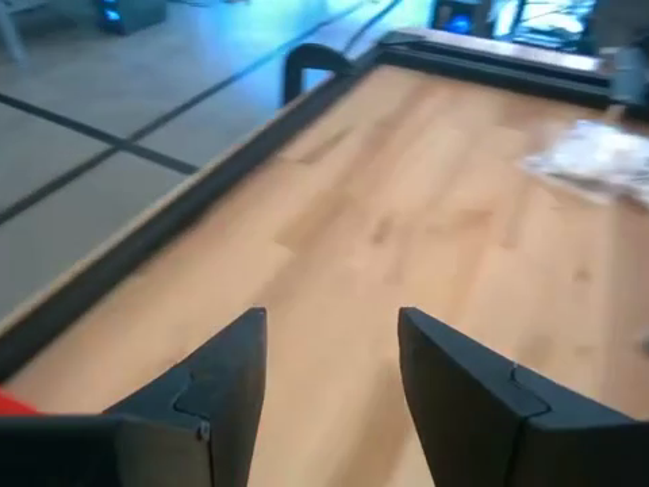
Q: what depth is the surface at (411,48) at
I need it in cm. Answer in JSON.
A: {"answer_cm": 66}
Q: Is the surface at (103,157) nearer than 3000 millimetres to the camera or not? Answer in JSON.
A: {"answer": true}
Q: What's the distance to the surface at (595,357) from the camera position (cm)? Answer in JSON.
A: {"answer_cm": 30}
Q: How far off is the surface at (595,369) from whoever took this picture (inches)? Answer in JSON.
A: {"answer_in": 11}
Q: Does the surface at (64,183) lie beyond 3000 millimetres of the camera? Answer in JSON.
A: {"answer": false}
